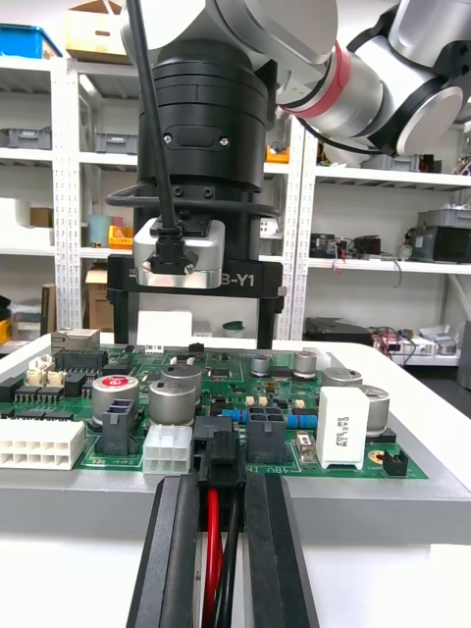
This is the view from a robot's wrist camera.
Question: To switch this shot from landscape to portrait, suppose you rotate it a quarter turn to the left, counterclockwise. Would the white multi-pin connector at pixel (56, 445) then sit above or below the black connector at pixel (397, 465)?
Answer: Below.

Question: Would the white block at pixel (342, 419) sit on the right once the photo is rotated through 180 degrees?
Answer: No.

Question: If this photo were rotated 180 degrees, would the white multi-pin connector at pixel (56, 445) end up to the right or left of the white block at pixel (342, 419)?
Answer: Right.

